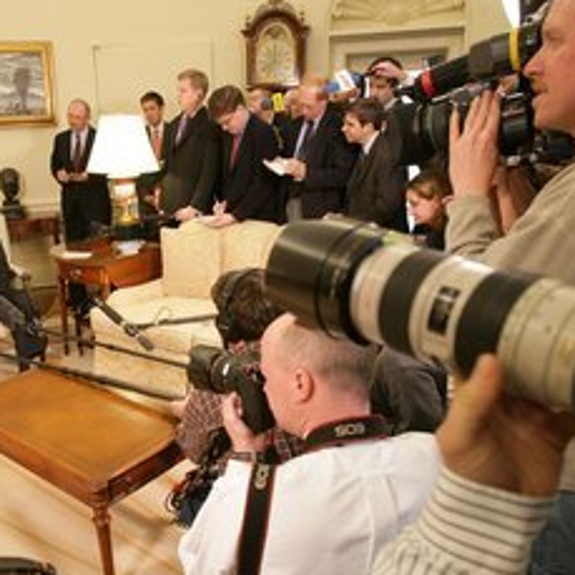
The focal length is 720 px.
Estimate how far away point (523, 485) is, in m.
0.971
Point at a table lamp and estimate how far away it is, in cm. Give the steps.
Pixel: (121, 169)
Endpoints: (119, 116), (126, 239)
Span in pixels = sqrt((126 - 119)**2 + (239 - 116)**2) = 123 px
Physical span ~ 76.5 cm
Depth = focal length * physical span / span in pixels = 720 * 76.5 / 123 = 447.8 cm
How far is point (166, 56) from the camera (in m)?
6.297
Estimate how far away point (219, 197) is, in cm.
477.2
